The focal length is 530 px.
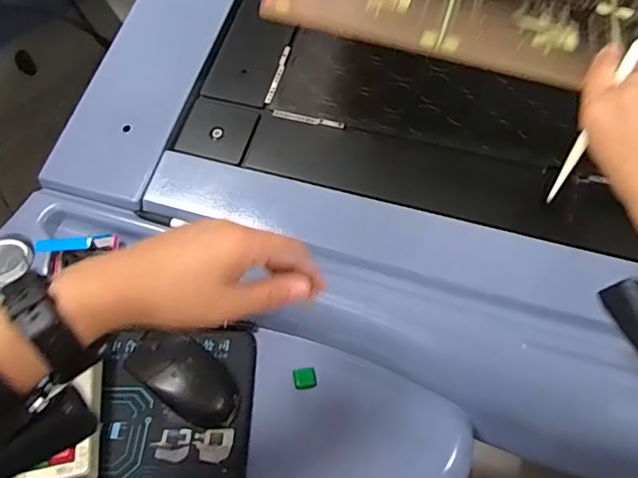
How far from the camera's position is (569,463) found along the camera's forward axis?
0.47m

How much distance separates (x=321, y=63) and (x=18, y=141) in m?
0.78

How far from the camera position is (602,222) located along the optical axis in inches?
19.06

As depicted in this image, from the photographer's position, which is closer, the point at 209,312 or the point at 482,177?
the point at 209,312

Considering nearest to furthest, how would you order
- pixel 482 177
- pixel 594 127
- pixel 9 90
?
pixel 594 127 → pixel 482 177 → pixel 9 90

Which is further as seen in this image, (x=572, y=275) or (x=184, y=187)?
(x=184, y=187)

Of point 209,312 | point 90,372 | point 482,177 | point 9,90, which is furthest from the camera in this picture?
point 9,90

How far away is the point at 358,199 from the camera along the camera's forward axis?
1.778 feet

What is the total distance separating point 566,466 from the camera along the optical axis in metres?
0.47

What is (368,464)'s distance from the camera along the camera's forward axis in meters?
0.47

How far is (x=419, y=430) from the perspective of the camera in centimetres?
48.2

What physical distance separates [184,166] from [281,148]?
104mm

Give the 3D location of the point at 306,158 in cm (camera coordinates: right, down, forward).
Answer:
(-1.4, -8.4, 56.0)

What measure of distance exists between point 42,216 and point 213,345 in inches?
8.97

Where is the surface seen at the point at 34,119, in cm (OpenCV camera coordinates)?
(-58.2, -24.6, 109.4)

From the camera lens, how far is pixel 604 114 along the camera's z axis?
0.39 m

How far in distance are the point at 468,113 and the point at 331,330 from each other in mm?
265

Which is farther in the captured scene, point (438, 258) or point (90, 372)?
point (438, 258)

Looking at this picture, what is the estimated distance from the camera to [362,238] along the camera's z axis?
548mm

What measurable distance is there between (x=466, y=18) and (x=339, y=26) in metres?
0.12

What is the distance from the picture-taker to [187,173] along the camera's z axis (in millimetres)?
562

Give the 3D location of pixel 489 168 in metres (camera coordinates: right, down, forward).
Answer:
(0.171, -0.071, 0.536)

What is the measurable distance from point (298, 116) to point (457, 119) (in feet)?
0.55
